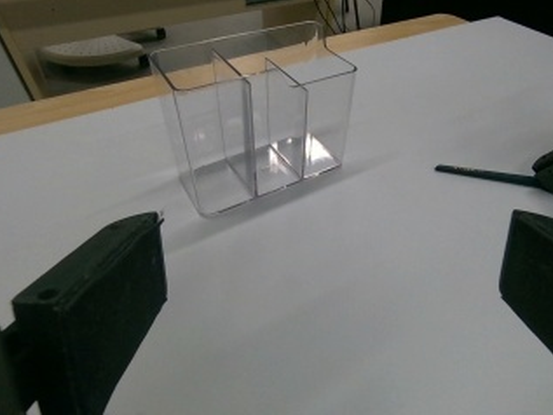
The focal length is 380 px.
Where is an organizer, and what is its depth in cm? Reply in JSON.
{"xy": [259, 84], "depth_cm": 22.7}
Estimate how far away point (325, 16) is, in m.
1.635
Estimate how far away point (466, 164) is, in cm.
32.7
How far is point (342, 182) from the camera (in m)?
0.307
